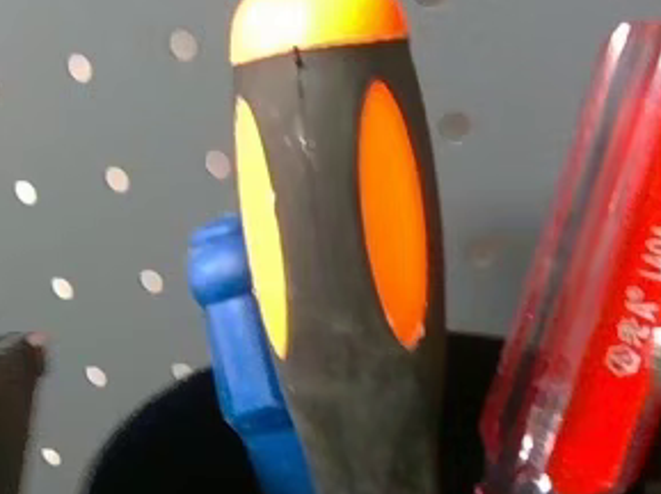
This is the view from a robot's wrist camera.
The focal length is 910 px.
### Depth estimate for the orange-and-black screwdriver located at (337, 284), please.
Looks like 10.7cm.

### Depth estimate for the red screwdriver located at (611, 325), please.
Looks like 11.9cm.

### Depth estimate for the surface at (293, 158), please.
Looks like 10.4cm.

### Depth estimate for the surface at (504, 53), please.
Looks like 16.1cm.

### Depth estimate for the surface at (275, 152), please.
Looks like 10.4cm.

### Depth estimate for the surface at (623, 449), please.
Looks like 12.2cm.

